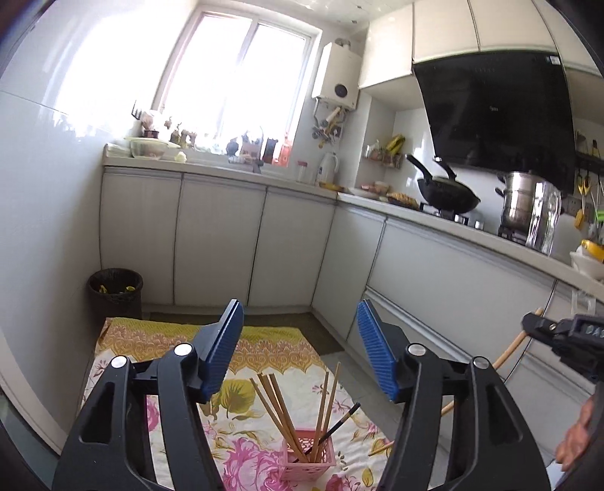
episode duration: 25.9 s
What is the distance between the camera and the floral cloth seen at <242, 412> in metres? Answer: about 0.386 meters
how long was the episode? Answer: 25.9 s
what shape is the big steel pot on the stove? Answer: Cylindrical
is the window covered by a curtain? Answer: No, it's uncovered.
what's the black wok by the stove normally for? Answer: It's used for frying or stir-frying food.
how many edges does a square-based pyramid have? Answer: A square-based pyramid has eight edges.
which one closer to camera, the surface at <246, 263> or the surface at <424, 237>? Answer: the surface at <424, 237>
